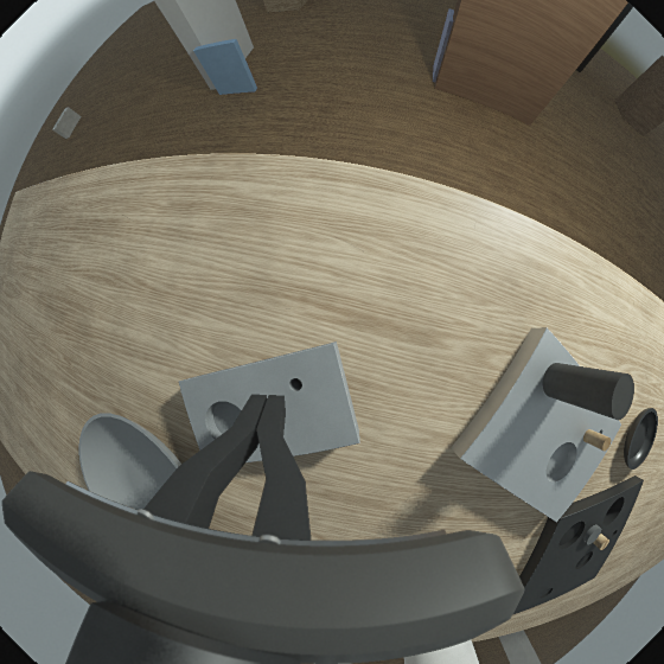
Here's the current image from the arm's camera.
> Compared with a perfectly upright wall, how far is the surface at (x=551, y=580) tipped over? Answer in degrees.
90 deg
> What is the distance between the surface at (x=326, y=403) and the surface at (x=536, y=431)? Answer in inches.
6.0 inches
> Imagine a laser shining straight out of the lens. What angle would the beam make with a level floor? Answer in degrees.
86 deg
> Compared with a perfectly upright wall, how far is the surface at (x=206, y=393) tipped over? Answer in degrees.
90 deg
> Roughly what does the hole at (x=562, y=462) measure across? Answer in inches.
1.4 inches
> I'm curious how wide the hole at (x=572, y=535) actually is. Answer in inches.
1.4 inches
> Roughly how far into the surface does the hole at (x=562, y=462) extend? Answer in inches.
0.5 inches
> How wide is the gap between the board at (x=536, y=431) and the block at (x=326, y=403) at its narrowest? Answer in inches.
2.7 inches
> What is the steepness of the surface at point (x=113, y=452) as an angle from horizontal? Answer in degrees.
30 deg
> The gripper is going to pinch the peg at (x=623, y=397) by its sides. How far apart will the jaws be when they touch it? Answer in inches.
1.0 inches
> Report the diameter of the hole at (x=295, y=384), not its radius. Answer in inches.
0.3 inches
